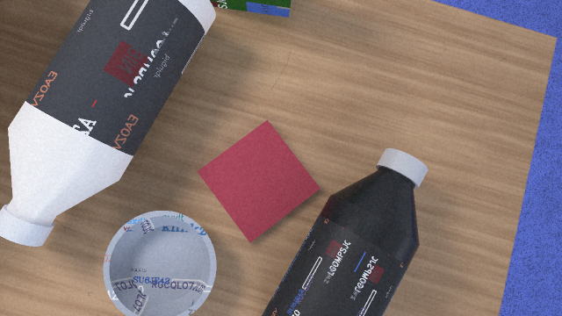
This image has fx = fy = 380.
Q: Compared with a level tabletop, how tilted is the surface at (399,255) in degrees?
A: 32
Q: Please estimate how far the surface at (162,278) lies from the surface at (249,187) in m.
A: 0.086
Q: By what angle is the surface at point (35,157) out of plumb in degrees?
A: 60
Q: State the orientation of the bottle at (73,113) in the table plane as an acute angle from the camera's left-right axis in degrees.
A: 62
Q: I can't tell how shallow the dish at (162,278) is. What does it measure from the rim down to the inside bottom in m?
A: 0.017
